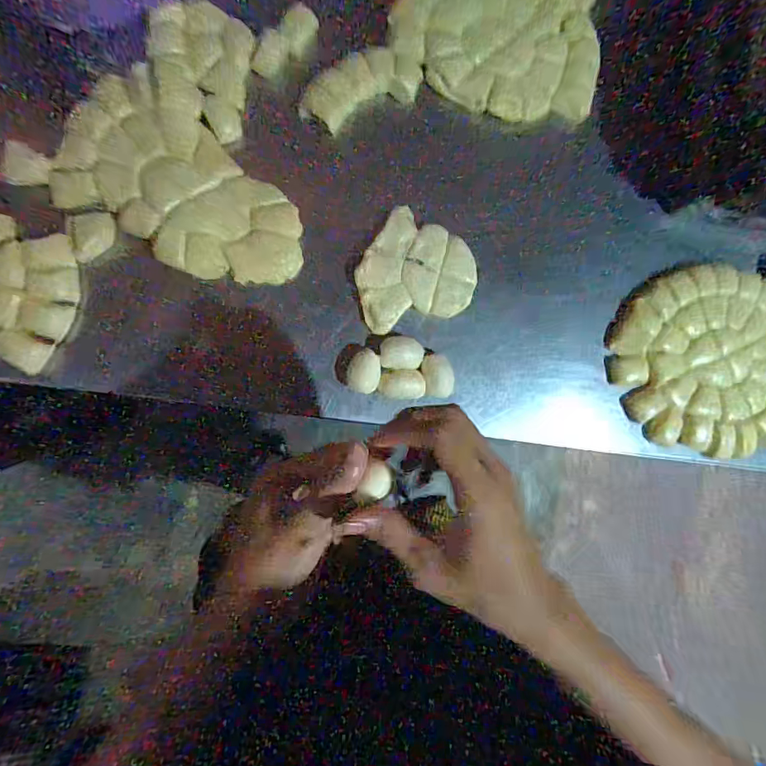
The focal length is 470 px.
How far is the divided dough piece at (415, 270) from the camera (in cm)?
50.0
